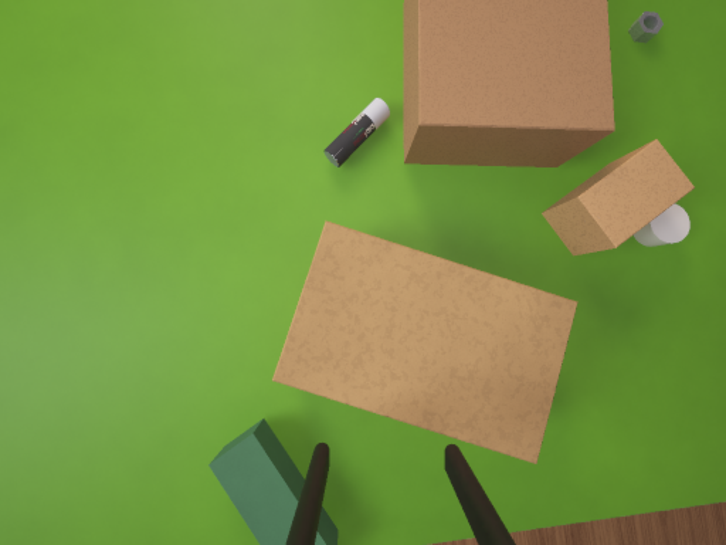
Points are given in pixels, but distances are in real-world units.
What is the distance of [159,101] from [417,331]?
0.227 m

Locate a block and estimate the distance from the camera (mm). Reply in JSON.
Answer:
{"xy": [265, 486], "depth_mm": 173}

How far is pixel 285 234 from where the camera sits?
0.208m

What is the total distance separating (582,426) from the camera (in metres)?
0.205

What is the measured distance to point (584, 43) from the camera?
172mm

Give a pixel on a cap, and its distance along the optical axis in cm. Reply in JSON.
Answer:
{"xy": [665, 227], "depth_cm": 20.3}

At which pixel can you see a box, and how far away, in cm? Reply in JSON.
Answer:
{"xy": [427, 342], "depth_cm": 15.3}

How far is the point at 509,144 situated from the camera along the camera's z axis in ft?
0.607

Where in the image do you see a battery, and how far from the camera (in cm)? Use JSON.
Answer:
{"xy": [358, 132], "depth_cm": 20.1}

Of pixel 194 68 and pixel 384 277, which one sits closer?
pixel 384 277

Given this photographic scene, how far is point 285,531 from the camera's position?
0.564ft

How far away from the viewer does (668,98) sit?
0.226m

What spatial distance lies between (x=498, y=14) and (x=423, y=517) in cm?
29.9

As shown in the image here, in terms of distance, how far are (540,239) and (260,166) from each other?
7.78 inches

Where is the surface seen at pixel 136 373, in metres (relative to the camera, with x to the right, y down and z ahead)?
(-0.143, 0.064, 0.197)

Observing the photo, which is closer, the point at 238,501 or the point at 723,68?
the point at 238,501

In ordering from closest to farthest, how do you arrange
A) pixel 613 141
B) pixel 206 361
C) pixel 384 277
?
pixel 384 277 < pixel 206 361 < pixel 613 141

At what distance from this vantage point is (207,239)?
0.205 metres

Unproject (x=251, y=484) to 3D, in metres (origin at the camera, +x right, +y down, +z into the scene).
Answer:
(-0.062, 0.118, 0.173)

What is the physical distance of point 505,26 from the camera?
0.562ft

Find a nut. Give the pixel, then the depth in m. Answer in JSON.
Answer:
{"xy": [645, 27], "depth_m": 0.220}

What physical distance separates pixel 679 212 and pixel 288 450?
296 millimetres
